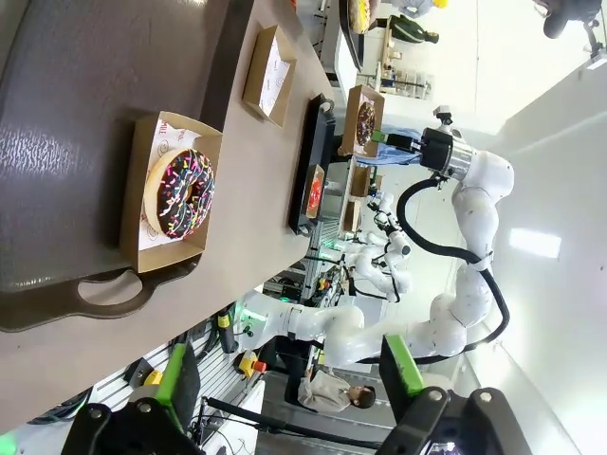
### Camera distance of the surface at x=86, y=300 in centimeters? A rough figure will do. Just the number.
26

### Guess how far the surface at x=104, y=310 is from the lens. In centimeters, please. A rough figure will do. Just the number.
25

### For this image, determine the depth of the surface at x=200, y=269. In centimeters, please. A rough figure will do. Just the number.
49

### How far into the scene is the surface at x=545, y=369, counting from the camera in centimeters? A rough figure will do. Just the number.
208

